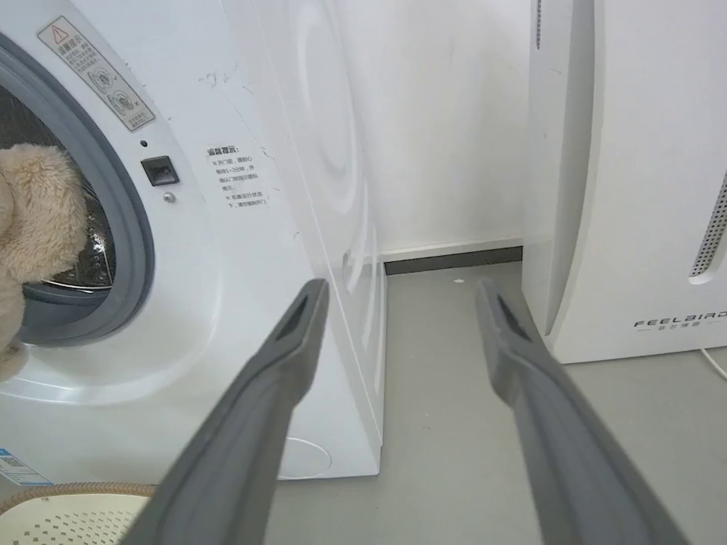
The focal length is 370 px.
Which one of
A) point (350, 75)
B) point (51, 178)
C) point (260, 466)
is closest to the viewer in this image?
point (260, 466)

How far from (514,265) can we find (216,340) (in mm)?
710

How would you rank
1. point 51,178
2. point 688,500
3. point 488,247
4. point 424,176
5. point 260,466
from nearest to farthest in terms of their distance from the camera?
1. point 260,466
2. point 51,178
3. point 688,500
4. point 424,176
5. point 488,247

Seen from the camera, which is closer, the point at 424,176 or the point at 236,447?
the point at 236,447

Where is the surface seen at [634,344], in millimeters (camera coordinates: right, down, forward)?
(437, 116, 564)

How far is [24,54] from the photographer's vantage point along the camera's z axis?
26.3cm

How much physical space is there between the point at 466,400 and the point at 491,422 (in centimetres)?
5.6

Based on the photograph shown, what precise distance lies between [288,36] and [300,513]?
0.585 meters

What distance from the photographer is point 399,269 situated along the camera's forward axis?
0.947m

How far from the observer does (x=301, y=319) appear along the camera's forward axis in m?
0.095

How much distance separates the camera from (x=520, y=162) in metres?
0.746

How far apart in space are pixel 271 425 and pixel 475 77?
29.45 inches

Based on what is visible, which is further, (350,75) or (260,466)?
(350,75)

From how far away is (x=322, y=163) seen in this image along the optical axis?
1.350 feet

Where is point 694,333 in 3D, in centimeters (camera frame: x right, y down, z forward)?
(52.4, 9.7, 53.9)

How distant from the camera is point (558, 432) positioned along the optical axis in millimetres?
66

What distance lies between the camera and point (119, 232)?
336 mm

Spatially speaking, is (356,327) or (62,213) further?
(356,327)

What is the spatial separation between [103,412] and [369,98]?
65.0 cm

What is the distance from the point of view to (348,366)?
0.416 m

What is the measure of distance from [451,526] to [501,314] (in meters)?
0.501

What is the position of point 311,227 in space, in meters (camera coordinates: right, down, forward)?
(-0.046, -0.041, 0.338)

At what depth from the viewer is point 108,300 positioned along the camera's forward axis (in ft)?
1.255
